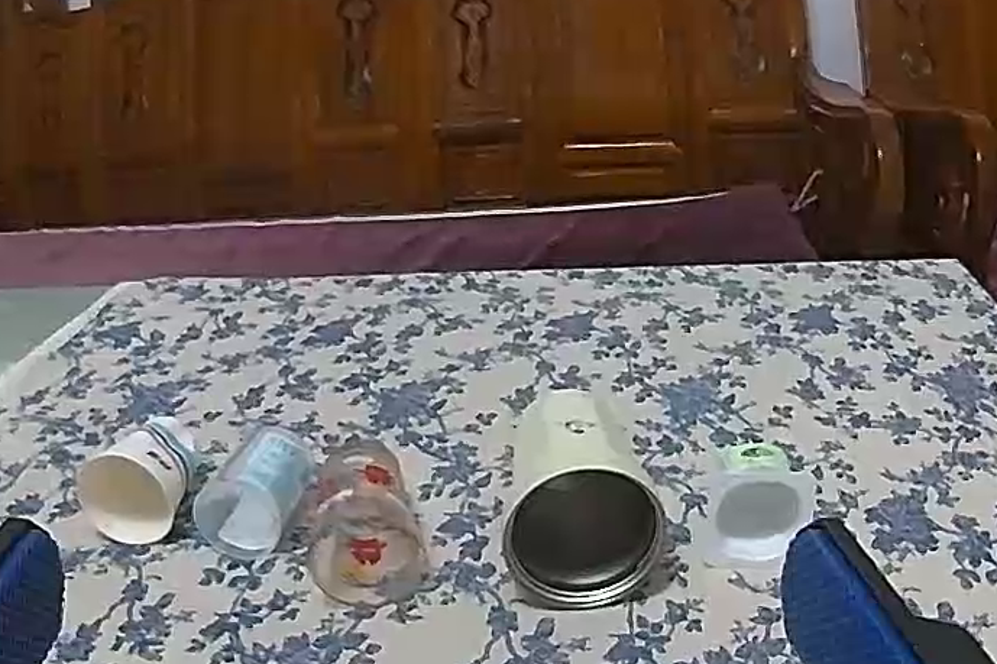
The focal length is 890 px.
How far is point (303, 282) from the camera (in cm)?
100.7
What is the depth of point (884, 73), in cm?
140.8
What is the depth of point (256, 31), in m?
1.679
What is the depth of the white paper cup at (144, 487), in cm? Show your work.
Actual span ≈ 6.6 cm
Endpoints: (112, 444), (172, 524)
Span in the image = √((172 − 112)² + (524 − 444)²) = 100 px
Depth = focal length × actual span ÷ span in the image = 890 × 6.6 ÷ 100 = 58.7 cm
